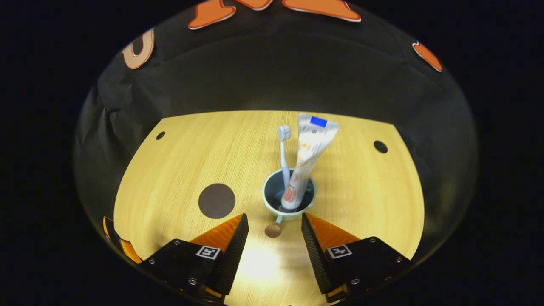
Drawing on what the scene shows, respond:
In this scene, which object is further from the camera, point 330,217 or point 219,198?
point 219,198

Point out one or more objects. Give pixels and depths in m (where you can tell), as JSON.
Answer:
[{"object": "wooden table", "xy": [178, 161], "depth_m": 0.325}, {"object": "dark round coaster", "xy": [216, 200], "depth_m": 0.257}, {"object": "pale cup", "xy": [272, 207]}, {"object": "toothbrush", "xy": [283, 153]}]

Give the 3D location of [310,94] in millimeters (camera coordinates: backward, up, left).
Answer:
(-334, 197, -102)

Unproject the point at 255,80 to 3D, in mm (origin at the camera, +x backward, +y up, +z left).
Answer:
(-308, 229, 48)

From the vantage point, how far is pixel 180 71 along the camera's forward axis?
24.2 centimetres

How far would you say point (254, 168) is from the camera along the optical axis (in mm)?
302

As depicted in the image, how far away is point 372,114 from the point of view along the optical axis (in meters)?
0.341

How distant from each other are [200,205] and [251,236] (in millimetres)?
134

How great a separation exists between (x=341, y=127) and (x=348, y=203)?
9.95 inches

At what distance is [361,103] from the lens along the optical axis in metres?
0.315

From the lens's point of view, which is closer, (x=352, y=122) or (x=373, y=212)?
(x=373, y=212)

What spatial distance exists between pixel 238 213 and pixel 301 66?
0.389m

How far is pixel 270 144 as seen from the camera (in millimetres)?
340

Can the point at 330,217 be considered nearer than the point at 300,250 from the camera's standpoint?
No

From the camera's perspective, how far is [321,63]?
22.3 centimetres

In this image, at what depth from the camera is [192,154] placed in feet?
1.107

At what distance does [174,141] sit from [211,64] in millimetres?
306

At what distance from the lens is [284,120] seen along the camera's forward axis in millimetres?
391
